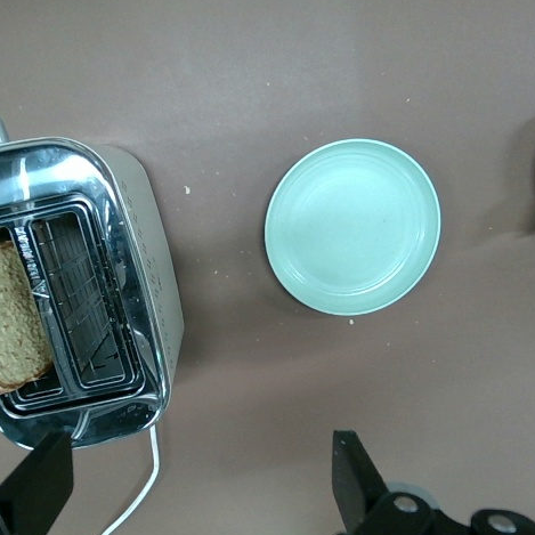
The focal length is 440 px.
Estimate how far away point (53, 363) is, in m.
0.37
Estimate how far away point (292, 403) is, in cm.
57.0
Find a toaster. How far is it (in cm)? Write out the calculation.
Position in the image: (137, 257)
Endpoints: (15, 141), (103, 441)
Apparent size = √((103 - 15)² + (441 - 141)²) = 313 px
Actual size ≈ 24.5 cm
Distance from the camera = focal length × actual size / apparent size = 440 × 24.5 / 313 = 34.4 cm
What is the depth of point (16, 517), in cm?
11.3
